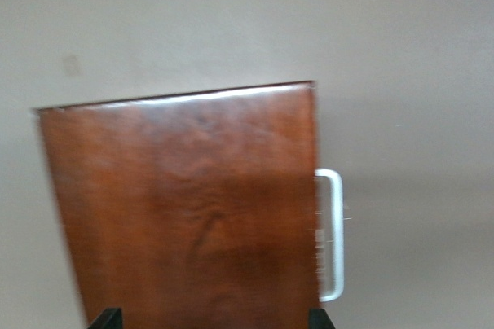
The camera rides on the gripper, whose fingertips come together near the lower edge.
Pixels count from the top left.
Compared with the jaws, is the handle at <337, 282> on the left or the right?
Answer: I'd say right.
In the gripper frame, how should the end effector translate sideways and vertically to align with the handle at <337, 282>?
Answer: You'd move 7 inches to the right and 5 inches down.
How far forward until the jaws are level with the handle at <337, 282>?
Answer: Roughly 15 inches.
